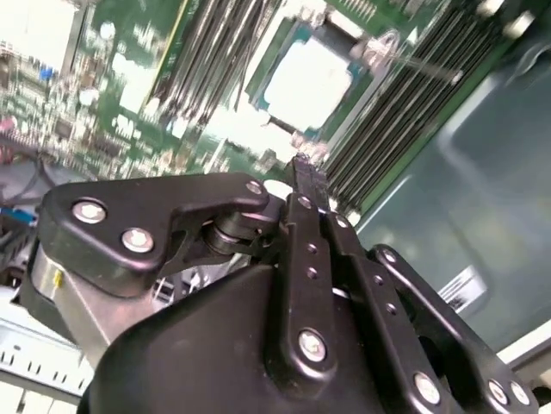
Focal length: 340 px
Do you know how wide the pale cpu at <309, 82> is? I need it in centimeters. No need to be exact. ~4 cm.
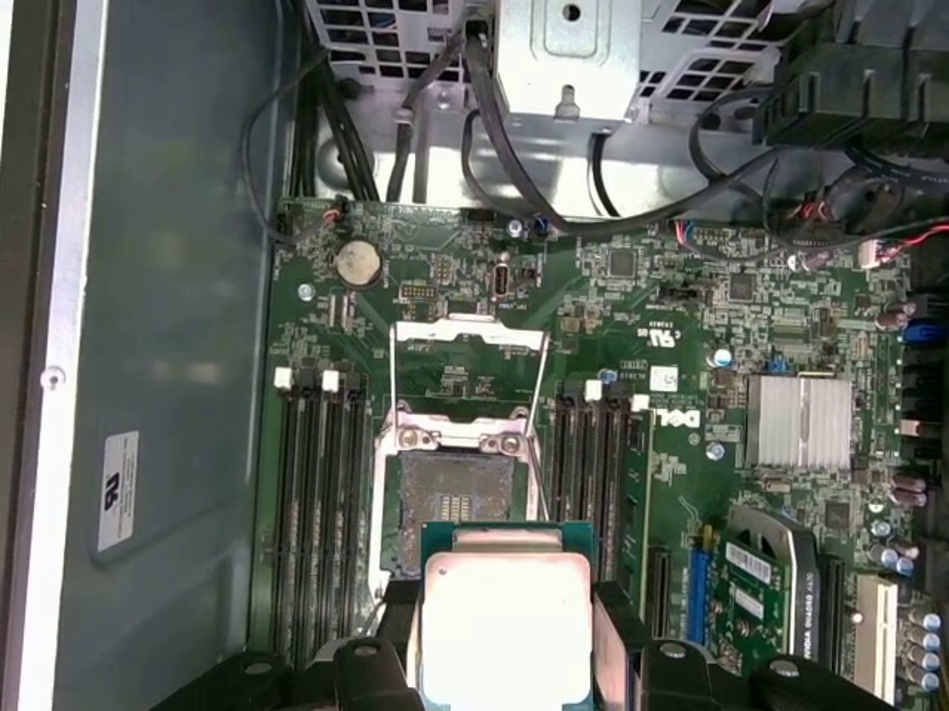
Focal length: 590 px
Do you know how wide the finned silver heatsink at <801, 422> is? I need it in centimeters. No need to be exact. ~5 cm.
